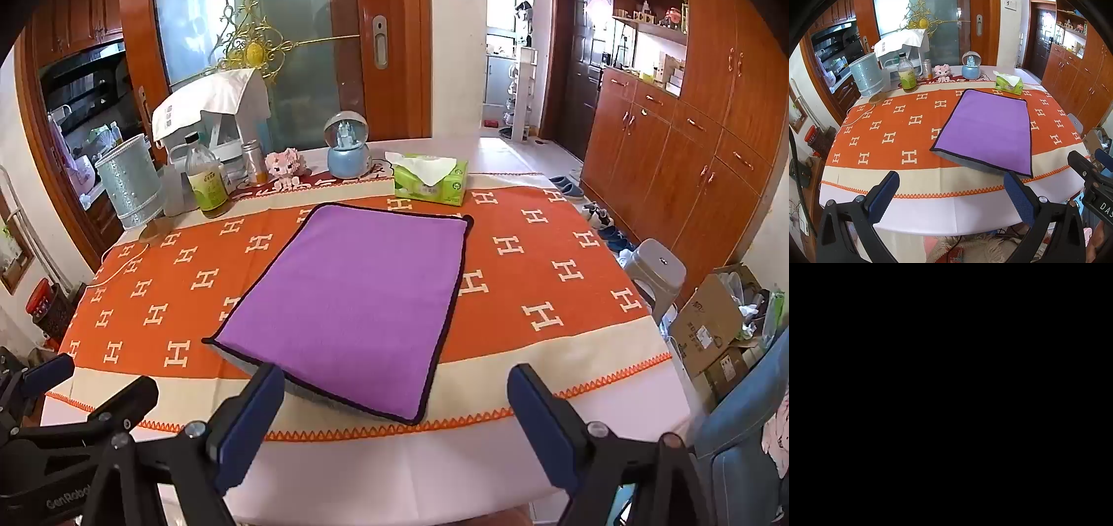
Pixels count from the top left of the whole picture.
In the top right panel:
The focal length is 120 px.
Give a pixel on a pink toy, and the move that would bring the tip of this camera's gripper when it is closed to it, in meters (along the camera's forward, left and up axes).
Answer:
[943,71], offset (0.444, 0.031, 0.368)

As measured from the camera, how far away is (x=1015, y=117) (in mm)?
414

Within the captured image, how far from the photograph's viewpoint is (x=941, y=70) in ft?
1.869

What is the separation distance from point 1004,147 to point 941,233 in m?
0.286

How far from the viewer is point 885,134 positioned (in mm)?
402

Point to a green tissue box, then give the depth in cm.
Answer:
(1007, 85), 49.0 cm

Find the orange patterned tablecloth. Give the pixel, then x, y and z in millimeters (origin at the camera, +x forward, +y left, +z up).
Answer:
[886, 130], at (415, 232, 26)

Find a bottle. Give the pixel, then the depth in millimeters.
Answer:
(907,74), 478 millimeters

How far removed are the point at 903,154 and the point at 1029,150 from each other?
382 mm

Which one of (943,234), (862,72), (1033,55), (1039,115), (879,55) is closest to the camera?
(943,234)

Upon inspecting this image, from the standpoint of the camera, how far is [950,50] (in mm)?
719

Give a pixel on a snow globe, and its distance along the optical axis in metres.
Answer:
(971, 65), 0.557 metres

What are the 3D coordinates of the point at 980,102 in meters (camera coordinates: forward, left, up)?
(0.468, -0.120, 0.137)

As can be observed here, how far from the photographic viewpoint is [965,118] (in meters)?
0.420

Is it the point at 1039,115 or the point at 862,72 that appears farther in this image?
the point at 1039,115

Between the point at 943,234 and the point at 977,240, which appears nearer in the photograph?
the point at 943,234

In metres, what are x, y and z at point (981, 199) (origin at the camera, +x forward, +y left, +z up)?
(0.264, -0.076, -0.149)

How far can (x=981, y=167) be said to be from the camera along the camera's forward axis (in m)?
0.314

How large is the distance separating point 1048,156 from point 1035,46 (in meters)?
3.382

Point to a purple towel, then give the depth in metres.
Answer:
(988, 130), 0.385 metres

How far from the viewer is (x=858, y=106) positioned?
0.540 meters

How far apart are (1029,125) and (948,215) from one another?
394 mm

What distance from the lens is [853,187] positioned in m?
0.280
